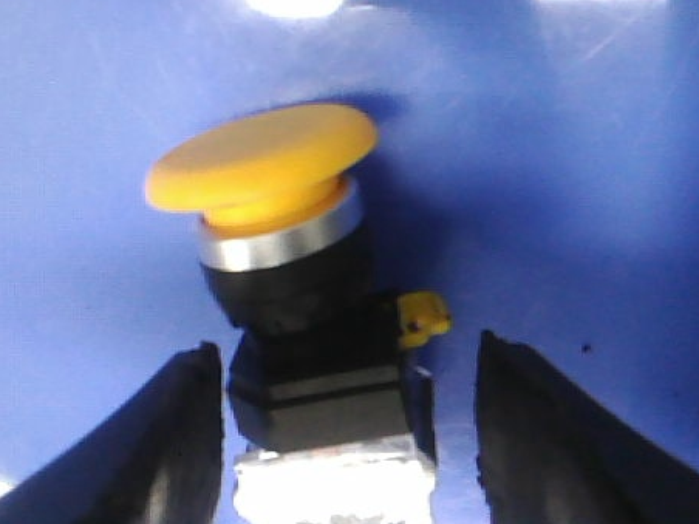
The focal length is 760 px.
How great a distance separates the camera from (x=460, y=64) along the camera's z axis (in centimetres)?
12.1

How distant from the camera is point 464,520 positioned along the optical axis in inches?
6.06

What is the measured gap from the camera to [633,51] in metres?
0.116

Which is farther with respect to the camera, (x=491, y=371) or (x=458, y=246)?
(x=458, y=246)

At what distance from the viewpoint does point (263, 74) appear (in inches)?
5.00

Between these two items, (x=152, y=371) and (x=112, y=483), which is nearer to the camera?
(x=112, y=483)

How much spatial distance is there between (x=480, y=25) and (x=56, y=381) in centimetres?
11.0

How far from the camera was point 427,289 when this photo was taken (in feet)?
0.449

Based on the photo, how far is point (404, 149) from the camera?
12.8 cm

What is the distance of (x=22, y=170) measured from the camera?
0.142m

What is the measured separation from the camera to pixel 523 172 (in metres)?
0.126

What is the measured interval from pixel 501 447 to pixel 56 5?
0.101 metres

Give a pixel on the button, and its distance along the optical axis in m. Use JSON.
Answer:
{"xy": [296, 289], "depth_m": 0.113}

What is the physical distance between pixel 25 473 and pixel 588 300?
125 millimetres

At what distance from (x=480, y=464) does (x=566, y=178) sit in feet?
0.157

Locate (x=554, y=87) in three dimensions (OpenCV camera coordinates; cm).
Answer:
(3.2, -2.8, 12.0)

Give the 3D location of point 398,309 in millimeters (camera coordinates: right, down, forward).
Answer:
(8, 8, 124)

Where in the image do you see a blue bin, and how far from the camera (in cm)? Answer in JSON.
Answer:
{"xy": [653, 167], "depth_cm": 12.2}
